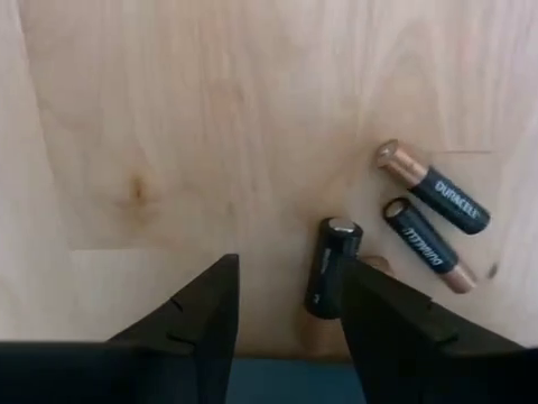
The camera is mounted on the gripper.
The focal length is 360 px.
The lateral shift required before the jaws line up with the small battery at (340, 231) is 0.016 m right.
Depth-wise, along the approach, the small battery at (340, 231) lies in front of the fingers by 0.011 m.
